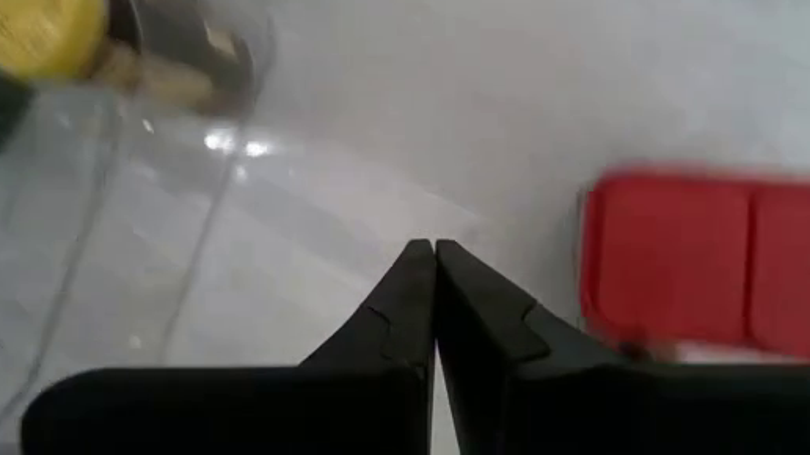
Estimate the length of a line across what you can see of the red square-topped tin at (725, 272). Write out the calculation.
Actual size ≈ 4.4 cm
Opposite edges: (720, 348), (732, 176)
Apparent size = √((732 − 720)² + (348 − 176)²) = 172 px
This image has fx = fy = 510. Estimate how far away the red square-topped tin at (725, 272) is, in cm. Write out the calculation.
Depth = focal length × actual size / apparent size = 510 × 4.4 / 172 = 13.0 cm
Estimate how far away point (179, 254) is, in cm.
28.3
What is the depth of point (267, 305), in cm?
26.2
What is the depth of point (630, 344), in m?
0.137
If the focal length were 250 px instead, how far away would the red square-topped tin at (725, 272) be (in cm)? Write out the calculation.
Depth = focal length × actual size / apparent size = 250 × 4.4 / 172 = 6.4 cm
